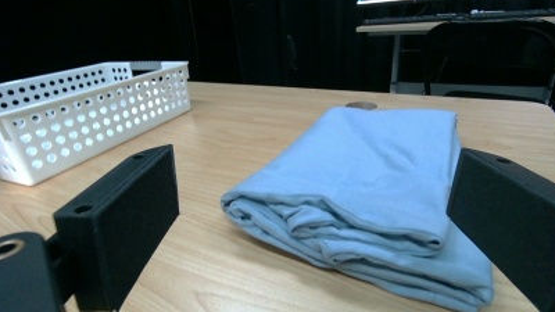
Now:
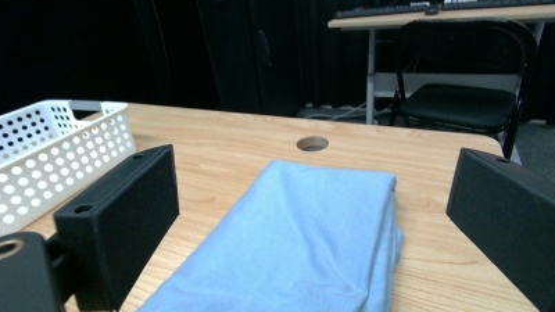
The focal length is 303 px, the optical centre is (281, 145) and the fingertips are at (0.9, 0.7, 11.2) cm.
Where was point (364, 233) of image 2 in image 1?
[437, 147]
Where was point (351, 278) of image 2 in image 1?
[433, 174]
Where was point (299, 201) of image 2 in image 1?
[365, 130]
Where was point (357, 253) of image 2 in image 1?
[434, 158]
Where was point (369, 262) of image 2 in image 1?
[448, 164]
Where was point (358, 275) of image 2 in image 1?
[439, 172]
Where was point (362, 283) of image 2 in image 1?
[444, 178]
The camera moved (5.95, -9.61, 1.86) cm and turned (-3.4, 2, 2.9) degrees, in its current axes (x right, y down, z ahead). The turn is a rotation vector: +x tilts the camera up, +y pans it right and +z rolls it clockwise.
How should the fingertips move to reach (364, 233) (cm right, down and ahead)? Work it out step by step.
Match in image 1: (437, 147)
Lens distortion: small
Without the rotation = (437, 147) rotated by (3.4, -2, -2.9) degrees = (424, 122)
Shift in y = 122 − 233 = -111 px
Pixels from centre = 122 − 145 = -23 px
Depth = (focal length × move down − pixels from centre × move ahead) ÷ shift = (303 × (-9.61) − (-23) × 1.86) ÷ (-111) = (-2911.83 − (-42.78)) ÷ (-111) = -2869.05 ÷ (-111) = 25.8 cm
Right of the camera = (x − centre x) × depth ÷ focal length = (364 − 281) × 25.8 ÷ 303 = 7.1 cm
Down from the camera = (y − centre y) × depth ÷ focal length = (233 − 145) × 25.8 ÷ 303 = 7.5 cm
From the fingertips = (right, down, depth) − fingertips = (7.1, 7.5, 25.8) − (0.9, 0.7, 11.2) = (6.2, 6.8, 14.6) cm
Between the fingers? no
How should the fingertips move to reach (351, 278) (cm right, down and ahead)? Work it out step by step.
Match in image 1: (433, 174)
Lens distortion: small
Without the rotation = (433, 174) rotated by (3.4, -2, -2.9) degrees = (420, 148)
Shift in y = 148 − 278 = -130 px
Pixels from centre = 148 − 145 = 3 px
Depth = (focal length × move down − pixels from centre × move ahead) ÷ shift = (303 × (-9.61) − 3 × 1.86) ÷ (-130) = (-2911.83 − 5.58) ÷ (-130) = -2917.41 ÷ (-130) = 22.4 cm
Right of the camera ≈ 5.3 cm
Down from the camera ≈ 10.0 cm
From the fingertips = (right, down, depth) − fingertips = (5.3, 10.0, 22.4) − (0.9, 0.7, 11.2) = (4.4, 9.3, 11.2) cm
Between the fingers? no
